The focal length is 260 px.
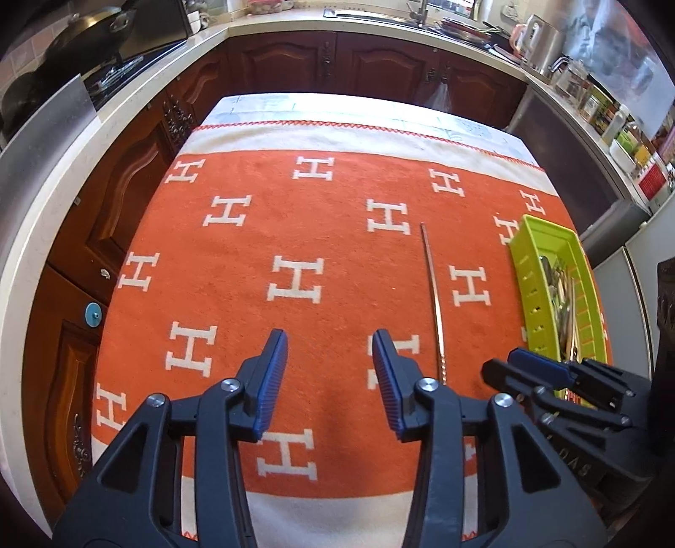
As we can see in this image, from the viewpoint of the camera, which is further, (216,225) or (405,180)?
(405,180)

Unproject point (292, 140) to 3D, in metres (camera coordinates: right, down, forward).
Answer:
(-0.053, -0.174, 0.330)

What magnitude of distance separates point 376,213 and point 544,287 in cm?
19.9

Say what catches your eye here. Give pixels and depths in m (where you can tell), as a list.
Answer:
- green plastic tray [544,236]: 0.253 m
- single metal chopstick [438,318]: 0.222 m
- pale counter [55,169]

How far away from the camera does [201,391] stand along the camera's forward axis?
0.177 metres

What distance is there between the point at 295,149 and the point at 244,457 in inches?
13.72

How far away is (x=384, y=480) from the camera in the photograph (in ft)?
0.498

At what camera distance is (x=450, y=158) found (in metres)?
0.340

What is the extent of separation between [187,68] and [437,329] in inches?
27.56

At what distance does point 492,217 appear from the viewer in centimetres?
29.1

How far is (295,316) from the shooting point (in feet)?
0.708

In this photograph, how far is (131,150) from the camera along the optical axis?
0.318 metres

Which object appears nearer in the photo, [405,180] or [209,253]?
[209,253]

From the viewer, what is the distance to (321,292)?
0.228 meters

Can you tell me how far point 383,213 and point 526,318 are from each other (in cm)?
20.4

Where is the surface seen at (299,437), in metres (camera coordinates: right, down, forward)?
(-0.024, 0.133, 0.168)

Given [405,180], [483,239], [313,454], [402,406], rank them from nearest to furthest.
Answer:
[402,406], [313,454], [483,239], [405,180]

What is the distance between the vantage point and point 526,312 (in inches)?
8.82
